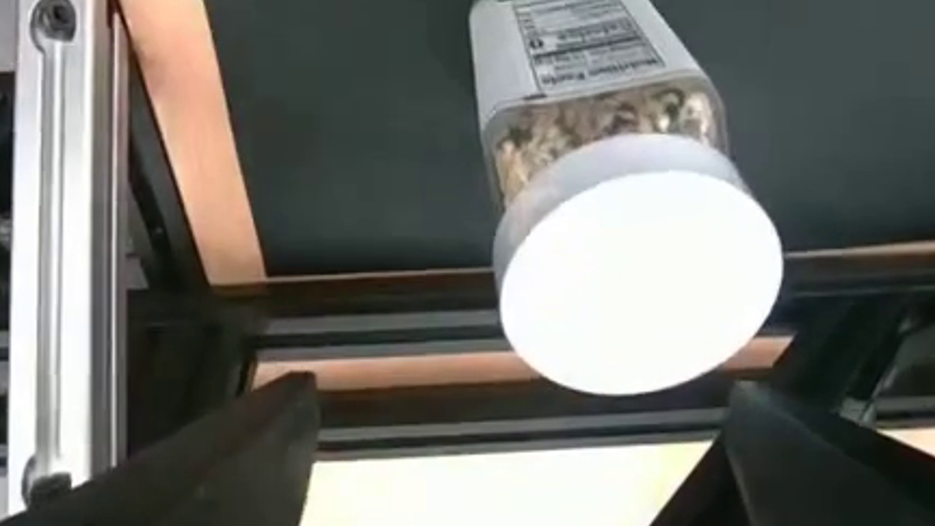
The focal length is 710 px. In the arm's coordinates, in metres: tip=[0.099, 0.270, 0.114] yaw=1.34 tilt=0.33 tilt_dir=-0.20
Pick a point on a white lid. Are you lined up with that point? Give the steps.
White lid: at (639, 291)
Going straight down, the gripper lands at: (527, 359)
Error right in the picture ≈ 0.017 m
Error up in the picture ≈ 0.012 m
Picture right, in the arm's axes = (cos(yaw), sin(yaw)) = (cos(1.34), sin(1.34)) = (0.229, 0.973)
Picture up, in the arm's axes = (-sin(yaw), cos(yaw)) = (-0.973, 0.229)
Move = error right × picture right + error up × picture up = 0.017 × (0.229, 0.973) + 0.012 × (-0.973, 0.229) = (-0.008, 0.019) m
Goal = tip + move = (0.099, 0.270) + (-0.008, 0.019) = (0.091, 0.289) m
Length of the move = √((-0.008)² + 0.019²) = 0.021 m
Lined up (within 0.02 m)? 0.021 ≥ 0.02, so no
